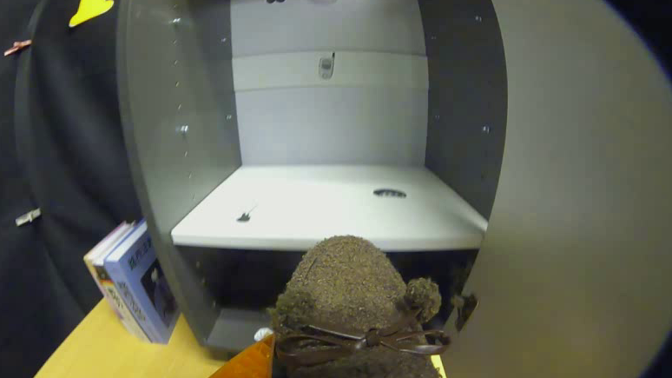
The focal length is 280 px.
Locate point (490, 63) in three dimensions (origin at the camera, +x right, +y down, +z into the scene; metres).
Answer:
(0.181, -0.167, 0.258)

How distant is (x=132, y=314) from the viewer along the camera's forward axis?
0.327 metres

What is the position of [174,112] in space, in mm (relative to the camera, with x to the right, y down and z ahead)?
(-169, -100, 261)

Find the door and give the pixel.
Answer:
(582, 197)

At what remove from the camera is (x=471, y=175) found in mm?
341

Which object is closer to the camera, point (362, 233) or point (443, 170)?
point (362, 233)

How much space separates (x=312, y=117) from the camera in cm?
48.8

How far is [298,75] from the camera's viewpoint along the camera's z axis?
455 millimetres

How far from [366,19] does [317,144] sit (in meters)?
0.287

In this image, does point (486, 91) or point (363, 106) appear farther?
point (363, 106)

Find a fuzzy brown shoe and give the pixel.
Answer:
(352,328)

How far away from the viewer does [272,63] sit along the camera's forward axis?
44.4 centimetres

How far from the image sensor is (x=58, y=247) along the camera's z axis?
0.541 meters

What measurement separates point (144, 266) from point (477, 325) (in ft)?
1.510

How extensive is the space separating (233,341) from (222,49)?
1.651 feet

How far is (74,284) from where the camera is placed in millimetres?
582

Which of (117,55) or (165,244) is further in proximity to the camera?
(165,244)

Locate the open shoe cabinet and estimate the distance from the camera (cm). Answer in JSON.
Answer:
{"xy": [182, 110], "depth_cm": 28.0}

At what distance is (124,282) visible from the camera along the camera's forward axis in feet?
0.984

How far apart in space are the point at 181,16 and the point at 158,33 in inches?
2.54
